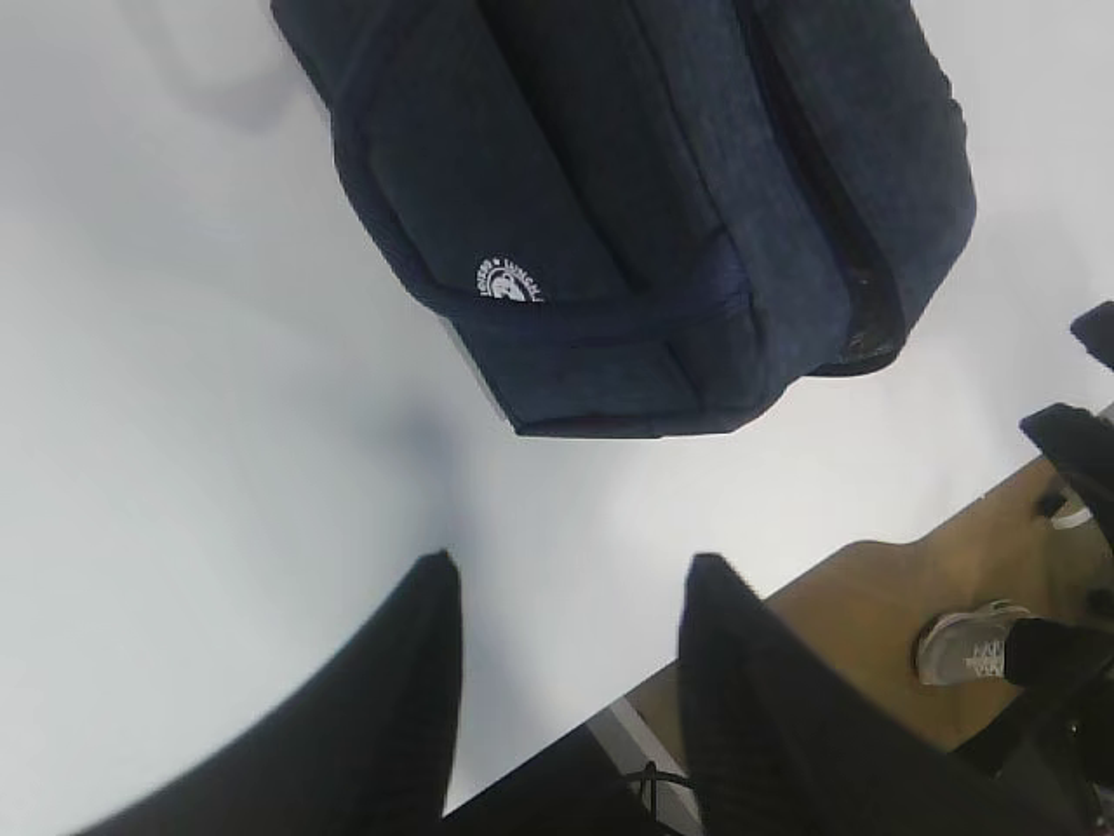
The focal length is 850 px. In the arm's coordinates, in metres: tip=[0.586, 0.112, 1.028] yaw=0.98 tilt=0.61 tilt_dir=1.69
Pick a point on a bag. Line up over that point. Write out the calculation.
Bag: pixel (667, 209)
Spot straight below the gripper: (259, 479)
Offset right in the image ≈ 0.085 m
Offset up in the image ≈ 0.091 m
Image right, in the arm's axes = (cos(yaw), sin(yaw)) = (cos(0.98), sin(0.98)) = (0.557, 0.830)
Image up, in the arm's axes = (-sin(yaw), cos(yaw)) = (-0.830, 0.557)
Move = offset right × image right + offset up × image up = 0.085 × (0.557, 0.830) + 0.091 × (-0.830, 0.557) = (-0.028, 0.121) m
Target = tip + move = (0.586, 0.112) + (-0.028, 0.121) = (0.558, 0.233) m
Length of the move = √((-0.028)² + 0.121²) = 0.124 m
Lined up before moving (within 0.02 m)? 0.124 ≥ 0.02, so no
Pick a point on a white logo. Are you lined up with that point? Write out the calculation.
White logo: pixel (500, 279)
Spot straight below the gripper: (259, 479)
Offset right in the image ≈ 0.061 m
Offset up in the image ≈ 0.076 m
Image right, in the arm's axes = (cos(yaw), sin(yaw)) = (cos(0.98), sin(0.98)) = (0.557, 0.830)
Image up, in the arm's axes = (-sin(yaw), cos(yaw)) = (-0.830, 0.557)
Move = offset right × image right + offset up × image up = 0.061 × (0.557, 0.830) + 0.076 × (-0.830, 0.557) = (-0.029, 0.093) m
Target = tip + move = (0.586, 0.112) + (-0.029, 0.093) = (0.557, 0.205) m
Length of the move = √((-0.029)² + 0.093²) = 0.097 m
Lined up (within 0.02 m)? 0.097 ≥ 0.02, so no
